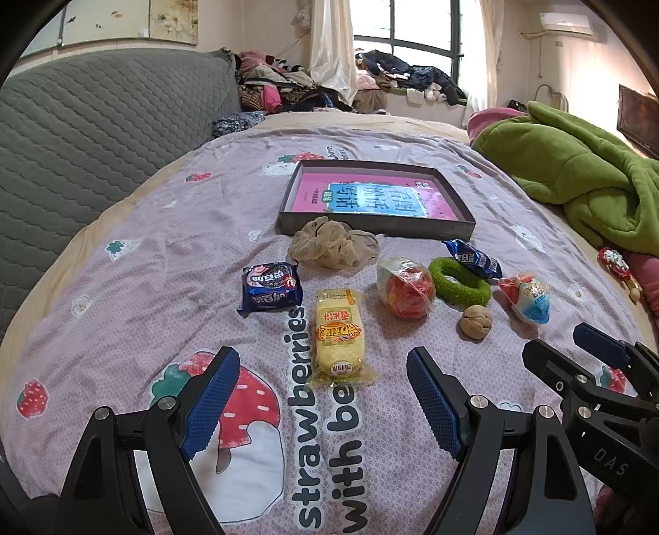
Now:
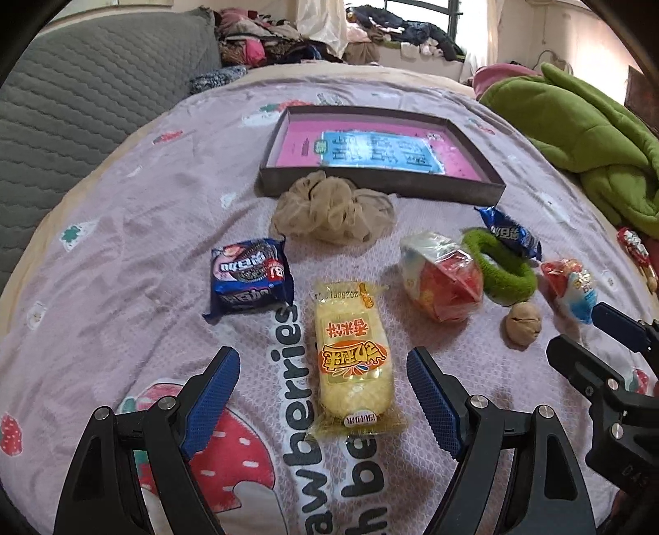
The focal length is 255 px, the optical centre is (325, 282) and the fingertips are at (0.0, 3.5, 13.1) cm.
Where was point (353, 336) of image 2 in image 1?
[340, 320]
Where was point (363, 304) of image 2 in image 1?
[348, 302]
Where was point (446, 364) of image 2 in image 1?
[408, 346]
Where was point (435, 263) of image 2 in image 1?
[396, 275]
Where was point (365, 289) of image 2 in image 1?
[350, 293]
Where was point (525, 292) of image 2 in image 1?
[478, 299]
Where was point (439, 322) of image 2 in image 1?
[402, 317]
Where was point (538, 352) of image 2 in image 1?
[491, 344]
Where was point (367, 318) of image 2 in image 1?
[349, 310]
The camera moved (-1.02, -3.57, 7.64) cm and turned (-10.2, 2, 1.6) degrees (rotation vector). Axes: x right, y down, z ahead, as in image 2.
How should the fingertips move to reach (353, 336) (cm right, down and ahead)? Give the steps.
Same point in image 1: (340, 320)
Lens distortion: small
Without the rotation = (340, 320) rotated by (10.2, -2, -1.6) degrees = (331, 274)
Parallax in y = 274 - 336 = -62 px
Pixels from centre = 274 - 282 = -8 px
Depth = (focal length * move down - pixels from centre * move ahead) / parallax = (255 * (-3.57) - (-8) * 7.64) / (-62) = (-910.35 - (-61.12)) / (-62) = -849.23 / (-62) = 13.7 cm
Right of the camera = (x - centre x) * depth / focal length = (353 - 325) * 13.7 / 255 = 1.5 cm
Down from the camera = (y - centre y) * depth / focal length = (336 - 282) * 13.7 / 255 = 2.9 cm
Offset = (right, down, depth) - fingertips = (1.5, 2.9, 13.7) - (0.0, 3.5, 13.1) = (1.5, -0.6, 0.6) cm
Between the fingers? maybe
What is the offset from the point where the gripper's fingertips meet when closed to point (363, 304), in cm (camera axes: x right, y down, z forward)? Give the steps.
Same point in image 1: (348, 302)
Lens distortion: small
Without the rotation = (348, 302) rotated by (10.2, -2, -1.6) degrees = (339, 256)
Parallax in y = 256 - 304 = -48 px
Pixels from centre = 256 - 282 = -26 px
Depth = (focal length * move down - pixels from centre * move ahead) / parallax = (255 * (-3.57) - (-26) * 7.64) / (-48) = (-910.35 - (-198.64)) / (-48) = -711.71 / (-48) = 14.8 cm
Right of the camera = (x - centre x) * depth / focal length = (363 - 325) * 14.8 / 255 = 2.2 cm
Down from the camera = (y - centre y) * depth / focal length = (304 - 282) * 14.8 / 255 = 1.3 cm
Offset = (right, down, depth) - fingertips = (2.2, 1.3, 14.8) - (0.0, 3.5, 13.1) = (2.2, -2.2, 1.7) cm
Between the fingers? no
